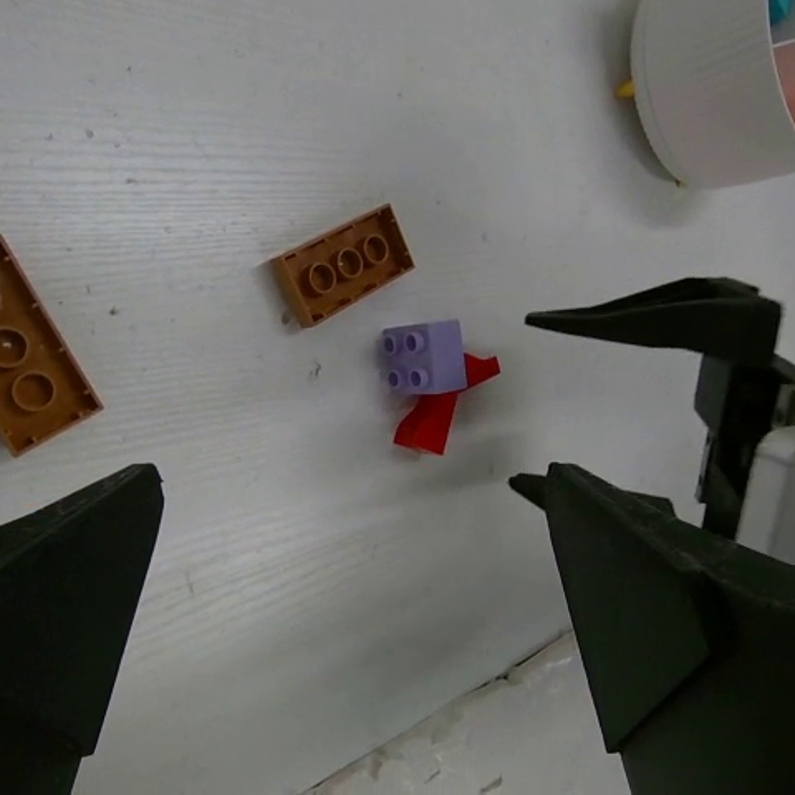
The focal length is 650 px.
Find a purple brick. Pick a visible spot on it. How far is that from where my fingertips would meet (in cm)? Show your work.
Where the fingertips would meet: at (348, 477), depth: about 14.9 cm
Purple brick: at (423, 355), depth: about 28.6 cm
Forward = object depth - fingertip depth = 28.6 - 14.9 = 13.7 cm
Right of the fingertips: about 2.8 cm
Down from the fingertips: about -3.9 cm
Total distance = sqrt(forward^2 + right^2 + down^2) = sqrt(13.7^2 + 2.8^2 + (-3.9)^2) = 14.5 cm
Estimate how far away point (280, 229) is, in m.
0.272
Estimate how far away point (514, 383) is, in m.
0.360
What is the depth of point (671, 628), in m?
0.087
